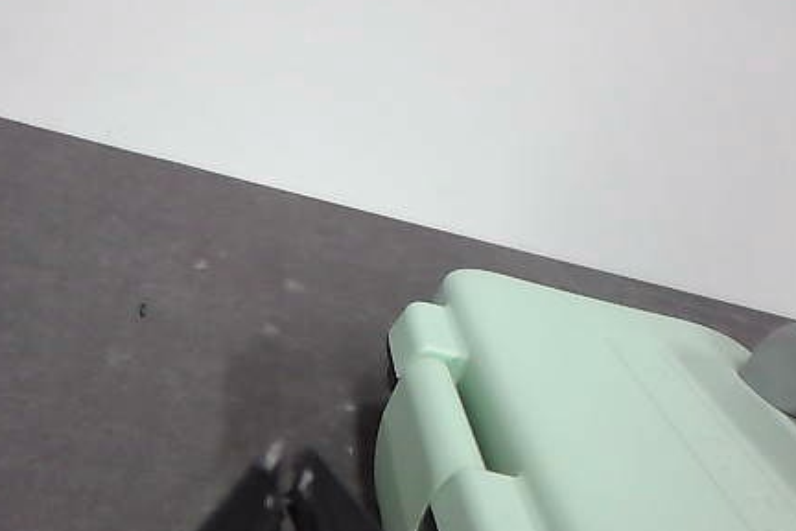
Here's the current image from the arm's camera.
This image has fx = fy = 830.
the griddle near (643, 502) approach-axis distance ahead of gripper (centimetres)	12
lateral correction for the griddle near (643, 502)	right
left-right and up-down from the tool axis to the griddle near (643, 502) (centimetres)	right: 11, then down: 9
